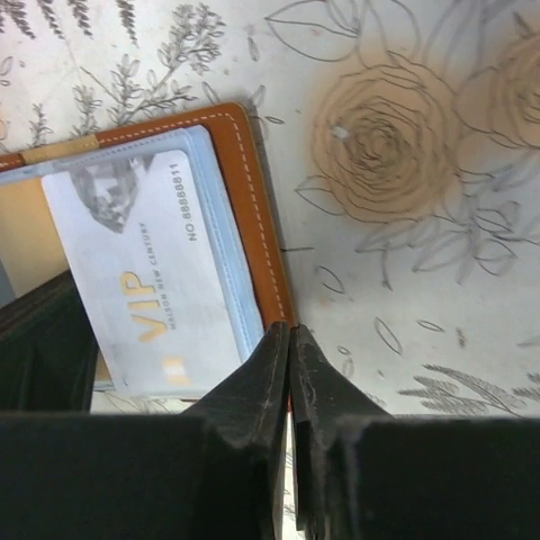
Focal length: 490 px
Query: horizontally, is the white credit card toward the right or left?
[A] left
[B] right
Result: A
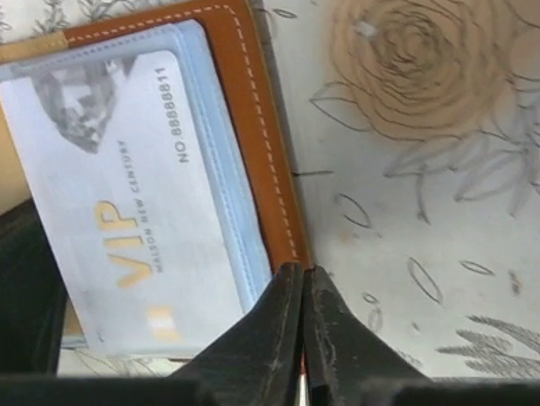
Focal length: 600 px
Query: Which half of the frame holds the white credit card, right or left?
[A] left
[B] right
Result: A
